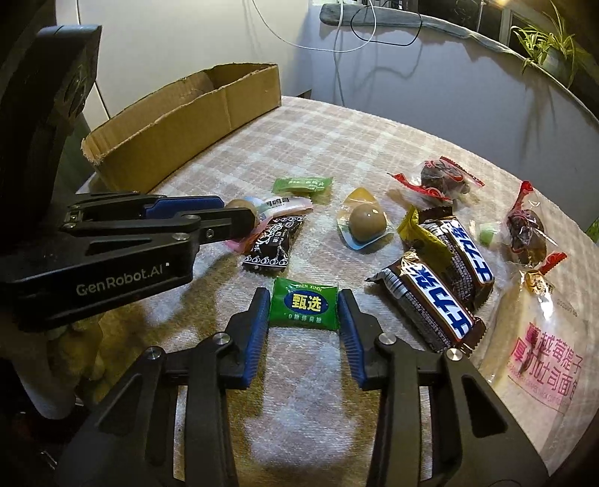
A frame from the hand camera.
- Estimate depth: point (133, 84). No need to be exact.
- Around 0.24 meters
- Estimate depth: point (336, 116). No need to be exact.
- Around 0.26 meters
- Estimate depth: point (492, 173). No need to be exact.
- Around 0.20 meters
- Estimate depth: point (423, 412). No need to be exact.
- Around 0.08 meters
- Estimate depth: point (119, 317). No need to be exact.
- Around 0.12 meters
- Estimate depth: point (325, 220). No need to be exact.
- Around 0.16 meters
